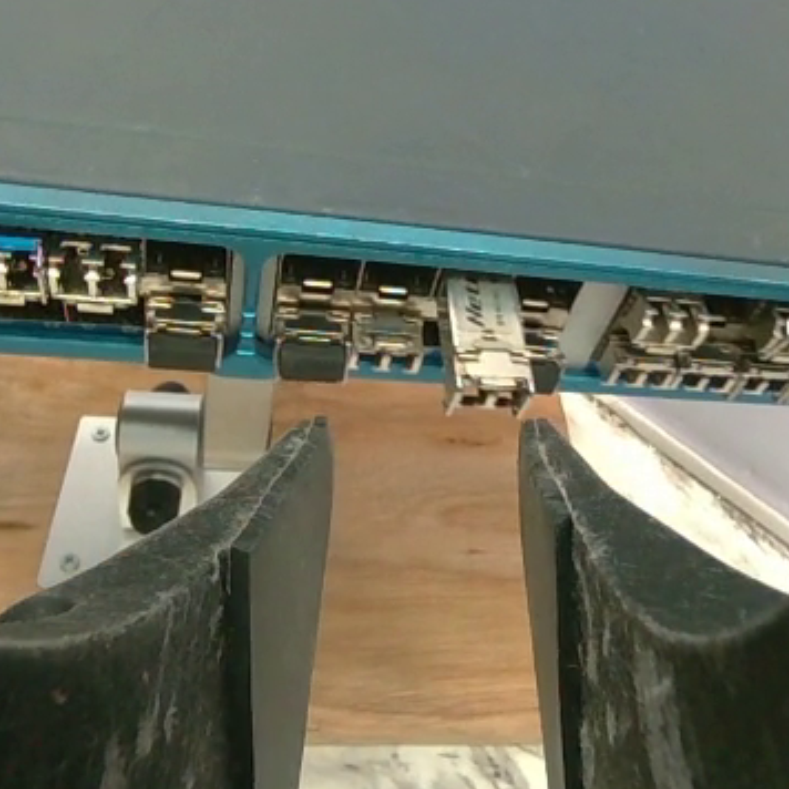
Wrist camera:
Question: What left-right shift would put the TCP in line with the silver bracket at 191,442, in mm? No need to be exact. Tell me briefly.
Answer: Estimate: 110 mm left.

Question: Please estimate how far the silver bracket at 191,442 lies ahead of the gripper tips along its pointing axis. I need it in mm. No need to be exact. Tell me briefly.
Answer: 127 mm or so.

